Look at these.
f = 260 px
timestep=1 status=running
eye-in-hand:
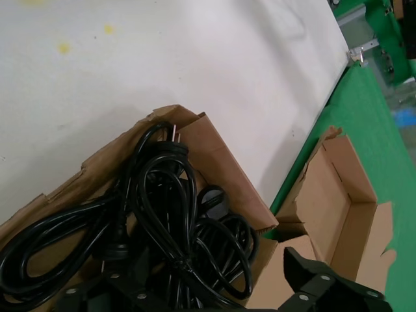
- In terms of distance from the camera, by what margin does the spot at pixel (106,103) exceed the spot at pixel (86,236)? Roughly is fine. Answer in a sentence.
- The spot at pixel (106,103) is farther by 52 millimetres.
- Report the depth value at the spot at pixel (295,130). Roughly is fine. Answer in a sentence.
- It's about 514 millimetres away.
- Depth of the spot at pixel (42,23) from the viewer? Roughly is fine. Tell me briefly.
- 241 millimetres or so.
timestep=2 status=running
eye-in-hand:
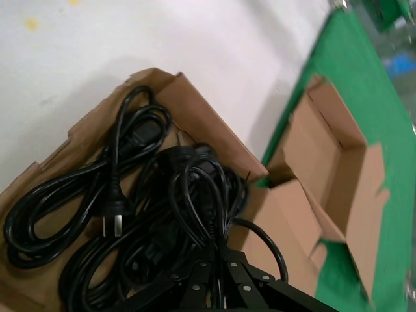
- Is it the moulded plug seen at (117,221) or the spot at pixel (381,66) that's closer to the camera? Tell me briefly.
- Closer: the moulded plug seen at (117,221)
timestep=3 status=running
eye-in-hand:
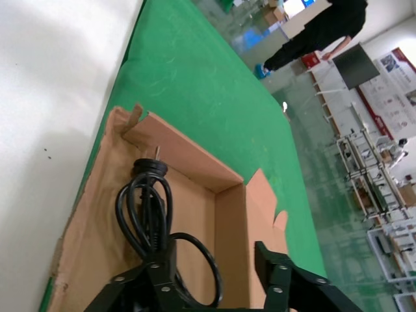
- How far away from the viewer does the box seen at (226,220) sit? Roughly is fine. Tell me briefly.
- Approximately 363 millimetres.
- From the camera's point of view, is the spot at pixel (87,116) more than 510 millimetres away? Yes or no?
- no
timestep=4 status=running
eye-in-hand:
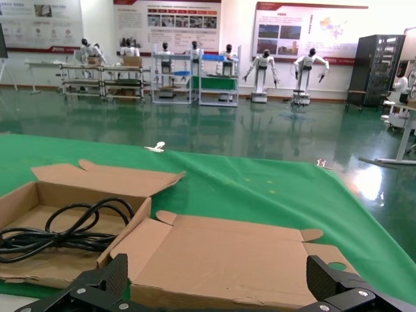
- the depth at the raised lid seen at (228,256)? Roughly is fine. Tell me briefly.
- About 398 millimetres.
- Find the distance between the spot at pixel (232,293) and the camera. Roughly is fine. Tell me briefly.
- 319 millimetres.
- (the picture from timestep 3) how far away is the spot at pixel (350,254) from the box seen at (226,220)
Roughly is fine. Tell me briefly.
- About 3746 millimetres apart.
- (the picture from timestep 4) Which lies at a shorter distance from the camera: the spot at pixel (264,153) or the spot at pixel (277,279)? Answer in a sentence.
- The spot at pixel (277,279) is the nearer one.
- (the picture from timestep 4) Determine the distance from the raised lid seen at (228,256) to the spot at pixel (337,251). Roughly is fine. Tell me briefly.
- approx 190 millimetres
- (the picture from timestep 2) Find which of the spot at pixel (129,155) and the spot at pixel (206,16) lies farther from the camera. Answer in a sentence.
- My answer is the spot at pixel (206,16).
